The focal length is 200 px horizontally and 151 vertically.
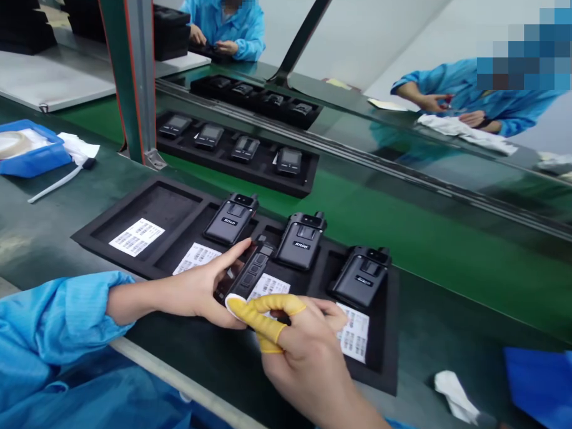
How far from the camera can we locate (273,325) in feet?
0.60

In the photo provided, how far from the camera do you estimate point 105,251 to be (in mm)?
216

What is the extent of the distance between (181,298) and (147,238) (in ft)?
0.52

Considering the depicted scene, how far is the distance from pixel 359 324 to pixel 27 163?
2.128ft

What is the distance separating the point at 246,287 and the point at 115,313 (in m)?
0.15

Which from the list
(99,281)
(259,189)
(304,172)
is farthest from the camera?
(304,172)

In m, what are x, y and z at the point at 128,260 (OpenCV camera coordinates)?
(-0.211, 0.087, 0.226)

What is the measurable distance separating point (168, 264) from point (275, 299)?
16.8cm

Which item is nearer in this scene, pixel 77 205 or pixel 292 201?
pixel 77 205

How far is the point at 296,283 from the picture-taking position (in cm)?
36.2

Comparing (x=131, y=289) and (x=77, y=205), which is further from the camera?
(x=77, y=205)

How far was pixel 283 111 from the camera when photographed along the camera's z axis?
2.661 feet

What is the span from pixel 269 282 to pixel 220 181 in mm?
290

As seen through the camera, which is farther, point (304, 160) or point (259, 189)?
point (304, 160)

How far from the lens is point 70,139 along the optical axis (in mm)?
309

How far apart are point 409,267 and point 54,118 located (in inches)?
52.02

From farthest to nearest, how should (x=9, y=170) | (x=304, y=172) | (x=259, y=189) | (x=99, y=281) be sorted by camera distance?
(x=304, y=172) > (x=259, y=189) > (x=9, y=170) > (x=99, y=281)

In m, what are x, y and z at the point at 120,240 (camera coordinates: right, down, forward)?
(-0.250, 0.054, 0.250)

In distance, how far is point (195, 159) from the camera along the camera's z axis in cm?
44.3

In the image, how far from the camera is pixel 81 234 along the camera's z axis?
0.21 m

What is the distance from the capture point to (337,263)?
1.320 feet

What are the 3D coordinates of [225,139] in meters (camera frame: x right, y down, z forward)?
(-0.158, -0.274, 0.549)

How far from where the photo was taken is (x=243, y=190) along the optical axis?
0.46 m
